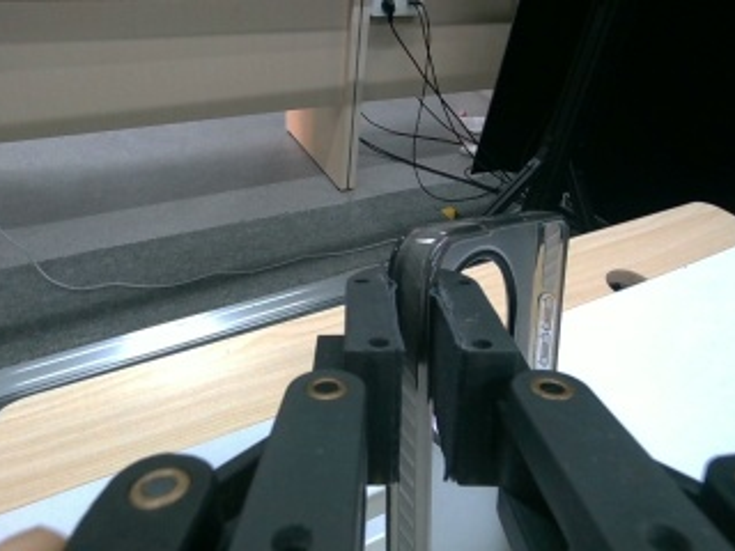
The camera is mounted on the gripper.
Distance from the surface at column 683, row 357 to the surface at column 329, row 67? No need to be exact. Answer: 138 centimeters
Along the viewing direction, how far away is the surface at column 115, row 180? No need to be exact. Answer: 179 centimeters
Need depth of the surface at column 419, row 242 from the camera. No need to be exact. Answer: 11 centimeters
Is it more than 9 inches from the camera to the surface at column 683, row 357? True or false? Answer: true
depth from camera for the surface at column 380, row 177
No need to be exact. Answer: 195 centimeters
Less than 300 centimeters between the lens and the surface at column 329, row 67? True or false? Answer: true
